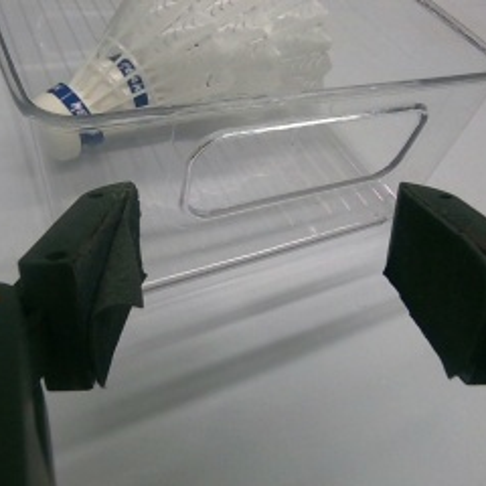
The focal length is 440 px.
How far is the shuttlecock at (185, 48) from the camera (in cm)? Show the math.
Real span ≈ 10.3 cm
Edges: (87, 59), (327, 34)
Span in the image = √((327 − 87)² + (59 − 34)²) = 241 px
Depth = focal length × real span / span in the image = 440 × 10.3 / 241 = 18.8 cm
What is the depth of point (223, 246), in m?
0.173
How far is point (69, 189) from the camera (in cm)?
10.3
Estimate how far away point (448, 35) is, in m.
0.167
